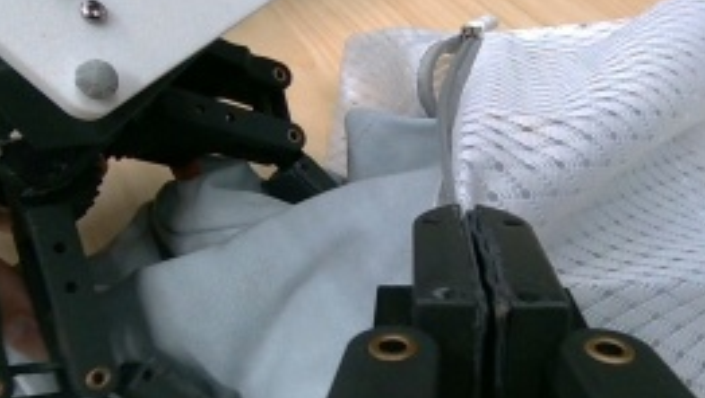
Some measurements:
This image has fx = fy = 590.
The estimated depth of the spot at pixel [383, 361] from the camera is 68 millimetres.
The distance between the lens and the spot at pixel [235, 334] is 164 millimetres.
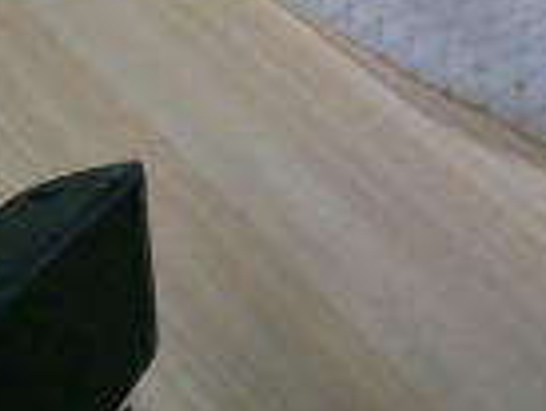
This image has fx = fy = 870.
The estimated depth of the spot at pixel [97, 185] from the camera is 84 millimetres.
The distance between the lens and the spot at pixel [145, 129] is 148 millimetres.
